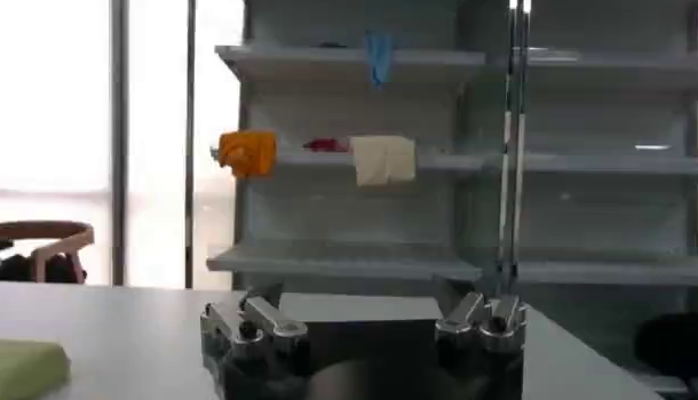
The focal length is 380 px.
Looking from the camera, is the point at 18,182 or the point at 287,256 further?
the point at 18,182

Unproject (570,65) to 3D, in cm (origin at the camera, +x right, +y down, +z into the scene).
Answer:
(72.5, -43.9, 123.4)

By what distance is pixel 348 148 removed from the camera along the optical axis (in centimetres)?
132.1

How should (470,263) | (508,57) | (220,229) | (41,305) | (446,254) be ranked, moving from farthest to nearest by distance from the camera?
1. (220,229)
2. (446,254)
3. (470,263)
4. (508,57)
5. (41,305)

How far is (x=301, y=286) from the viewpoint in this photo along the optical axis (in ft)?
5.18

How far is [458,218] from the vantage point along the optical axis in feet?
5.09

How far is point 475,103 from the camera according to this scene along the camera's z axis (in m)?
1.36

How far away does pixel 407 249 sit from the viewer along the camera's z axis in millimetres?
1490

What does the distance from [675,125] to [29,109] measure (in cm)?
299.5

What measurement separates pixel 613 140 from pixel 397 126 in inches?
35.36

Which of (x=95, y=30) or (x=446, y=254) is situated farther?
(x=95, y=30)

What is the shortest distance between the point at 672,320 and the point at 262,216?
158.2 centimetres

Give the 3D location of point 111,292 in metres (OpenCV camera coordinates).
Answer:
(-0.425, 0.165, 0.673)

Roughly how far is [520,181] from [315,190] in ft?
2.65

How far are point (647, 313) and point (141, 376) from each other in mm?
1867

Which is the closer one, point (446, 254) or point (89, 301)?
point (89, 301)

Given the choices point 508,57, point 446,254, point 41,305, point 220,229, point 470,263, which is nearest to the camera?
point 41,305

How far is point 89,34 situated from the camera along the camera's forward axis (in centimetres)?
188.6

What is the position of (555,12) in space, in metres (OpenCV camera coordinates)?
(0.817, -0.742, 1.494)

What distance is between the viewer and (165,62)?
1.85 meters

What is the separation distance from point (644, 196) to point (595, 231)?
0.809ft

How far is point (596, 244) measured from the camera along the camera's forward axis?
1543 millimetres

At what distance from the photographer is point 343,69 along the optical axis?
4.357 ft
